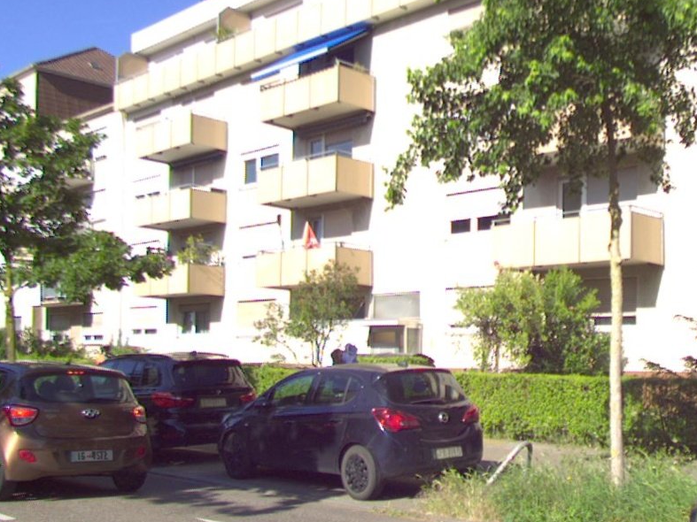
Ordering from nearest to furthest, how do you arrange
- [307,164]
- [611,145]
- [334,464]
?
[611,145] < [334,464] < [307,164]

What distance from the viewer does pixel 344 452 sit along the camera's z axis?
32.5ft

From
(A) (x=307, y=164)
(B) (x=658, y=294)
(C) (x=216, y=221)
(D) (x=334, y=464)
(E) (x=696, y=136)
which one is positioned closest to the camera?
(E) (x=696, y=136)

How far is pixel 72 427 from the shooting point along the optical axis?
31.2ft

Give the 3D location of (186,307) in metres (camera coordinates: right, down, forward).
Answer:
(-6.36, 1.87, 36.54)

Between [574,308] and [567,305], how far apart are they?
343 millimetres

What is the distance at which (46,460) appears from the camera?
9106 millimetres

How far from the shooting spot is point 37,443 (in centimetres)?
927

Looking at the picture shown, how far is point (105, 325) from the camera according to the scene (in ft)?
136

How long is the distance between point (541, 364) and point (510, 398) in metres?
5.62

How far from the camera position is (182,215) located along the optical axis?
112ft

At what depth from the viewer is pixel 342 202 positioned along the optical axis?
29122mm

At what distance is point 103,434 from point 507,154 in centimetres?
526

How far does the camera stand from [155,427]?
401 inches

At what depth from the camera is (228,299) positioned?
3419cm

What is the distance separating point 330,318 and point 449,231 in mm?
6994

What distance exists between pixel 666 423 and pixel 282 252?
20.9 meters

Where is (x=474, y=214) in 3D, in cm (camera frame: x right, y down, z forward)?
(362, -129, 2527)

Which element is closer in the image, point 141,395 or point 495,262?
point 141,395

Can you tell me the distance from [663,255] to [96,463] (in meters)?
14.9

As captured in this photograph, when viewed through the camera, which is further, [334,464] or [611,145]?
[334,464]

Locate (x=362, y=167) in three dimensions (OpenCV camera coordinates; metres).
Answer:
(0.51, -2.82, 28.18)

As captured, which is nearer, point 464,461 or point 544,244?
point 464,461
